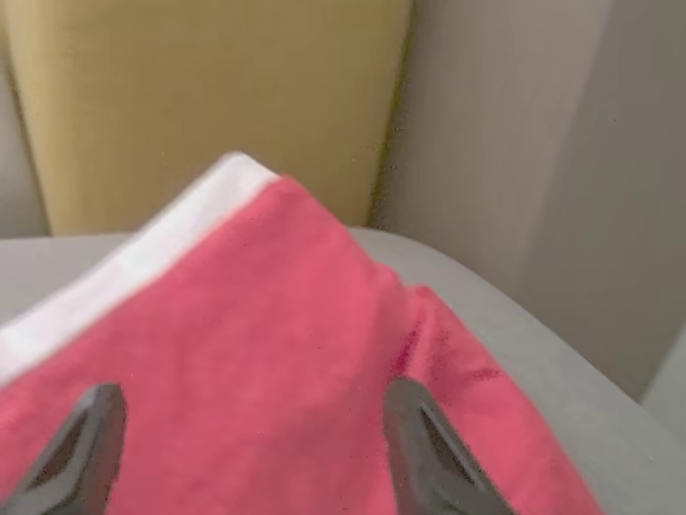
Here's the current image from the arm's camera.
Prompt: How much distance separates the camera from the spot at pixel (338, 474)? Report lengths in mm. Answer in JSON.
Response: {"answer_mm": 180}

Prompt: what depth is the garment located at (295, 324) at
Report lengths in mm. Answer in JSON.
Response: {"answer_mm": 201}

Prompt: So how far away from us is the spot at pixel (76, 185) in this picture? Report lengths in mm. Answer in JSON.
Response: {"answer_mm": 538}

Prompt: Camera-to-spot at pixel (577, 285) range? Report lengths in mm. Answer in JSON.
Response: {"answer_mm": 585}

